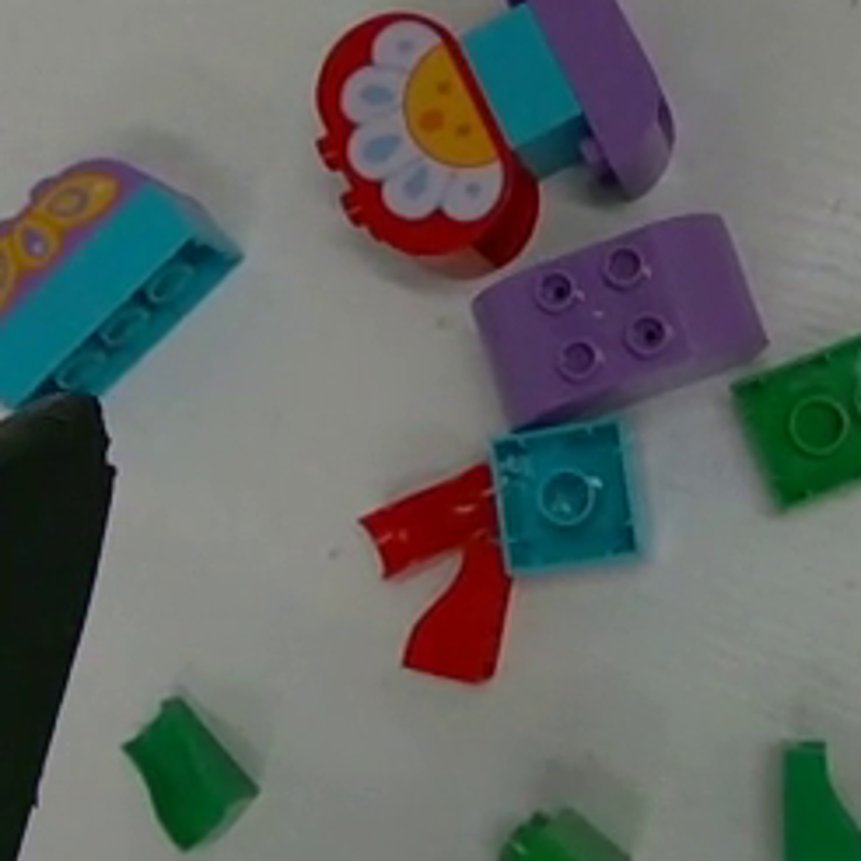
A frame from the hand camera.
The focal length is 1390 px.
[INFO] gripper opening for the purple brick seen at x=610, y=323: 0.035 meters
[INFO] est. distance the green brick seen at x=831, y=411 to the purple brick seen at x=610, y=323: 0.058 meters
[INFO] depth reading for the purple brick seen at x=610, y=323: 0.304 meters
